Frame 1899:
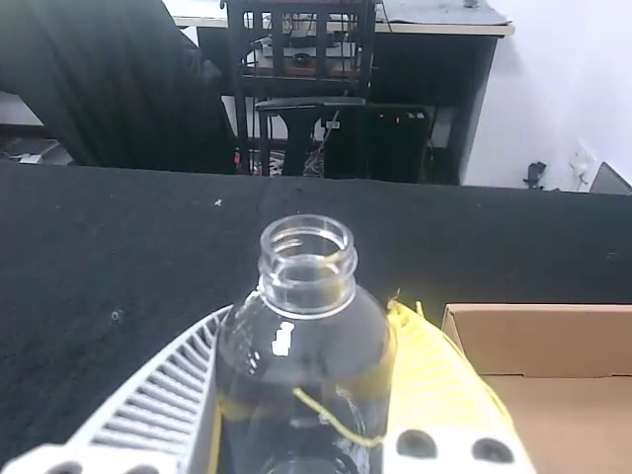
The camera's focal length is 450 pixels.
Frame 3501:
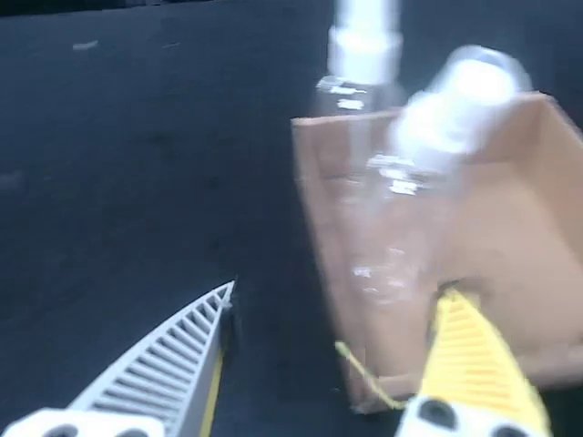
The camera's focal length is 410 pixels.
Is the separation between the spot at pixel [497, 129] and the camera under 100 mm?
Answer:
No
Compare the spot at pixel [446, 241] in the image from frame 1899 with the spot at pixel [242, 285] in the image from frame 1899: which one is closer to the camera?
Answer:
spot at pixel [242, 285] in the image from frame 1899
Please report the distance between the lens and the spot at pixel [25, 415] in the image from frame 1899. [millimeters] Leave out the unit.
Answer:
243
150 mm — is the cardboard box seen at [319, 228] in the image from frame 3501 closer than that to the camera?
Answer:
No
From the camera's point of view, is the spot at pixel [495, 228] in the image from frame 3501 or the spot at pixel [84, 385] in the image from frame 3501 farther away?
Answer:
spot at pixel [495, 228] in the image from frame 3501
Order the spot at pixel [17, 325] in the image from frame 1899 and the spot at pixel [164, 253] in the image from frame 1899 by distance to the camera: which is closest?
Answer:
spot at pixel [17, 325] in the image from frame 1899
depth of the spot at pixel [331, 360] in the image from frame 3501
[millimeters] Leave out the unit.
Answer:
223
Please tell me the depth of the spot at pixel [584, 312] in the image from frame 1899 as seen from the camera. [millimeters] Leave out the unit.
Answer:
242
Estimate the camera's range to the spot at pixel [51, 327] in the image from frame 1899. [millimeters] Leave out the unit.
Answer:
294
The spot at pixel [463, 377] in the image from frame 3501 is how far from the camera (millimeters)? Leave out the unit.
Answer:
87
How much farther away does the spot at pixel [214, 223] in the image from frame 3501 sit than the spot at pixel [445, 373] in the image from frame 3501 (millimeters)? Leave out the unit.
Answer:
187
